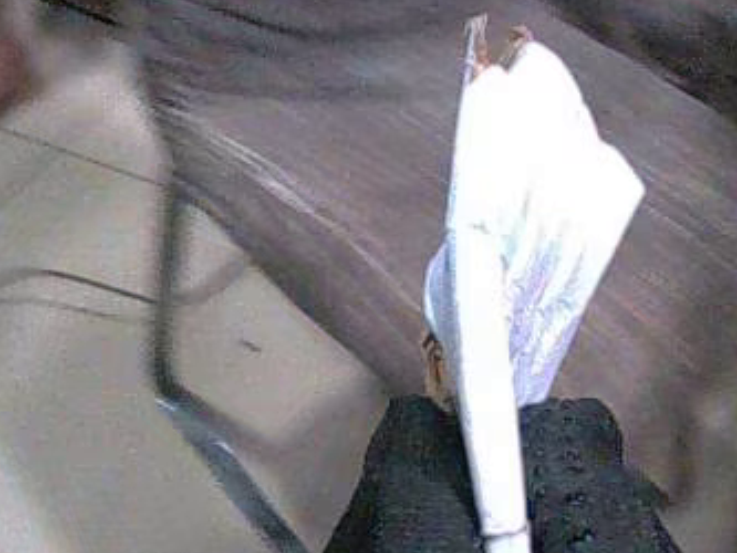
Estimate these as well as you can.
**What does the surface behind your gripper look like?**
Brown, with a wood-like grain

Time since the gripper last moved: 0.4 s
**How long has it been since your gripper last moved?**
It has been 0.4 s since my gripper last moved.

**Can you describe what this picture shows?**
A thin, creased white item resembling folded paper or a wrapper is at my black, textured gripper fingers, with a brown surface, a pale floor and some dark cables behind it.

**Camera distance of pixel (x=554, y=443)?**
80 millimetres.

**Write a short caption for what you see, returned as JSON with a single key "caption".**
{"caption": "A crumpled white item between dark gripper fingers, above a brown surface"}

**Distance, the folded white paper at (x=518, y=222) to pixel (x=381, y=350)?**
447 millimetres.

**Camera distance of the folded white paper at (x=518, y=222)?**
99 millimetres.

